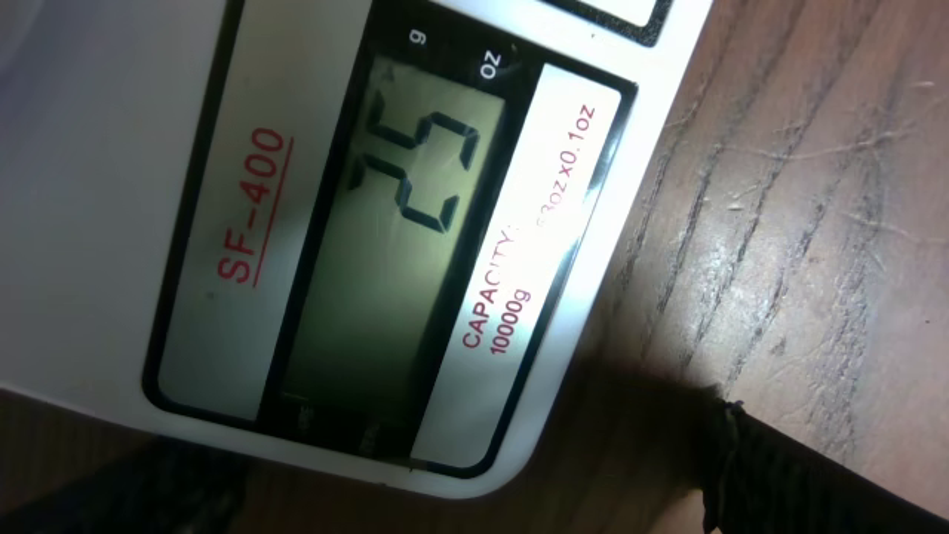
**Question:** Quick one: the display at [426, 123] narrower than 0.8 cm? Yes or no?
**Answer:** No.

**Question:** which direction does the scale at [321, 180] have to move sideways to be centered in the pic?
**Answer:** right

